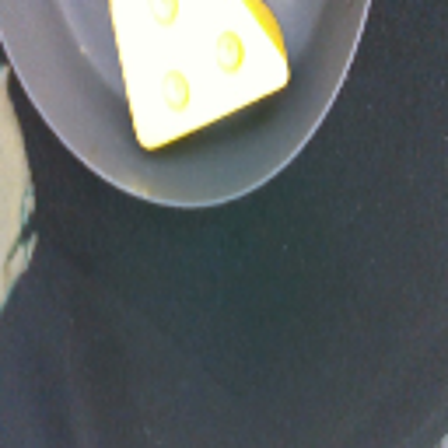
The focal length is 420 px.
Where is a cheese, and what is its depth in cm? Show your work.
Position in the image: (194, 71)
Edges: (123, 77), (281, 45)
Size in pixels = sqrt((281 - 123)**2 + (77 - 45)**2) = 161 px
Actual size ~ 5.3 cm
Distance = focal length * actual size / size in pixels = 420 * 5.3 / 161 = 13.8 cm
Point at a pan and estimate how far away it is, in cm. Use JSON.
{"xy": [218, 166], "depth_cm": 15.3}
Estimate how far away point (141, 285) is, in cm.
19.4
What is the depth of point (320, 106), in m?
0.138
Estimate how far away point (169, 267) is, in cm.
19.0
